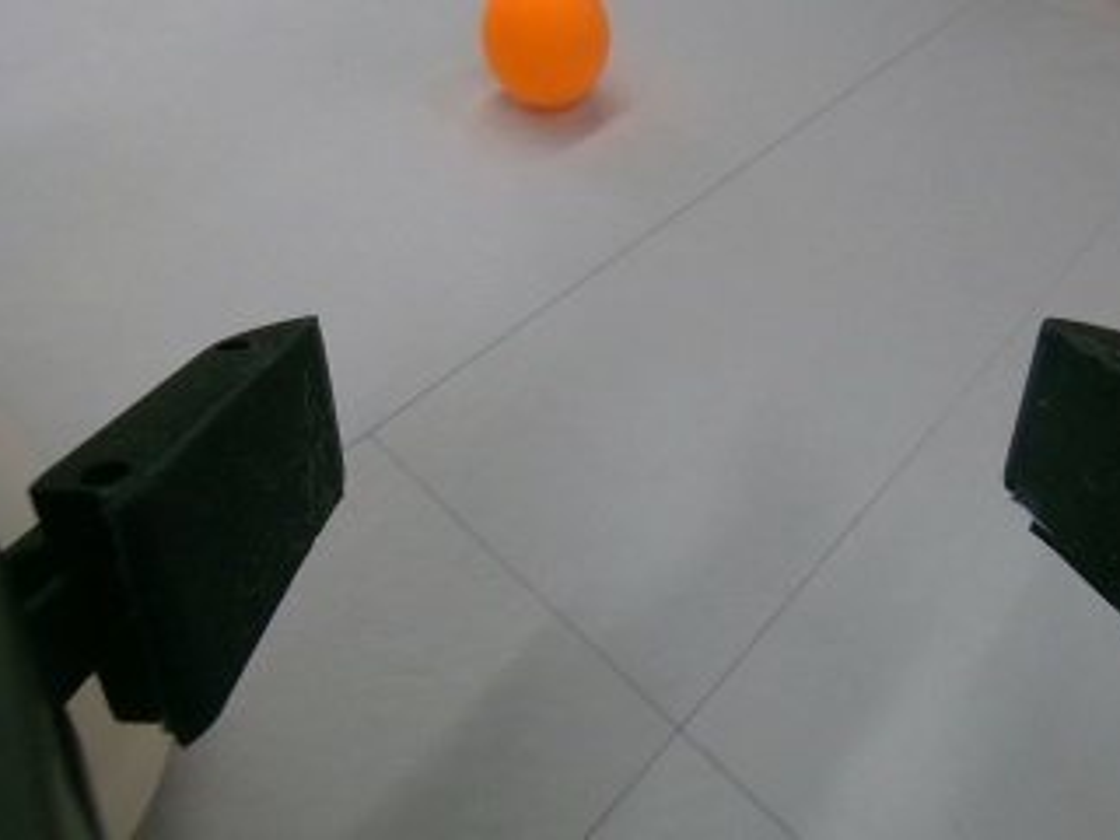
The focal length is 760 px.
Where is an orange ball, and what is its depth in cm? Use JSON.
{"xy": [547, 36], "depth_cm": 22.1}
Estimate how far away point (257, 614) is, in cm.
7.7
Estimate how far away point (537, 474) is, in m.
0.161
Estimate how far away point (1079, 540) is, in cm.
8.2
